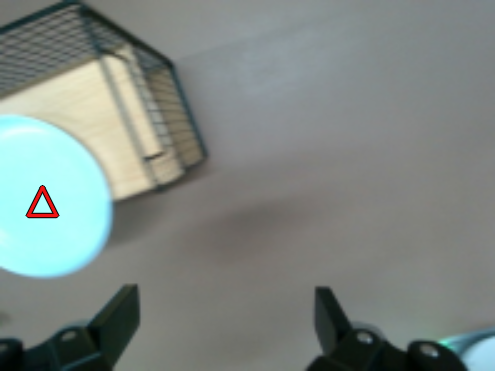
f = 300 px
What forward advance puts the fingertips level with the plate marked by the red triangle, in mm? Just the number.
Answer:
187
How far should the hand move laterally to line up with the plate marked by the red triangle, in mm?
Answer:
228 left
